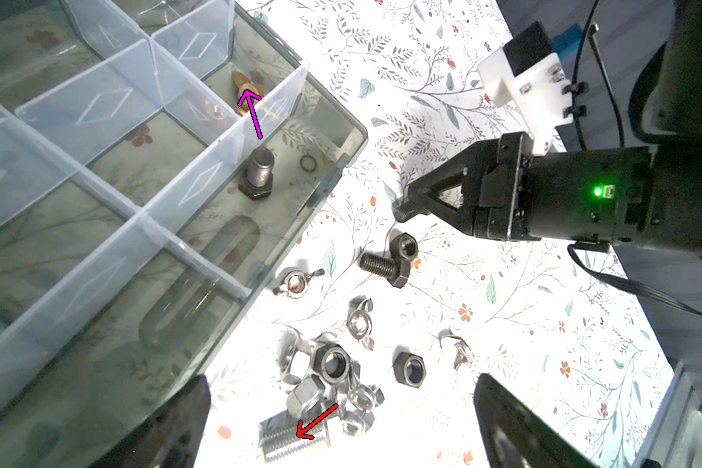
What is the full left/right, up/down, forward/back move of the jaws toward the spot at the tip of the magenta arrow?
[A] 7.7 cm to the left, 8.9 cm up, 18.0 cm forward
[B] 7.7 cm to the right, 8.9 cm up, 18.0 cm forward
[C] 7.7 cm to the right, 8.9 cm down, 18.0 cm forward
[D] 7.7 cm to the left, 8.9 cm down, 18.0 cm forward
[A]
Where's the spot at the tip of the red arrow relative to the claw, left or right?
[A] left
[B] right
[A]
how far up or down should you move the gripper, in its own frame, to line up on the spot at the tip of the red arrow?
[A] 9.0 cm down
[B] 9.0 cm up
[A]
